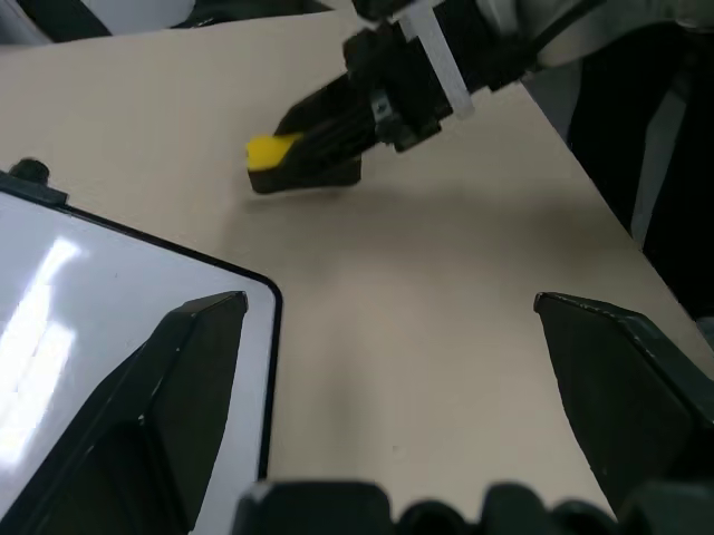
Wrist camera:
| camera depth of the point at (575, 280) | 10 inches. |
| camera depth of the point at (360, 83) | 9 inches. |
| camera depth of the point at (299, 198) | 11 inches. |
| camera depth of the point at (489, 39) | 8 inches. |
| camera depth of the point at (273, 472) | 7 inches. |
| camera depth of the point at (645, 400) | 3 inches. |
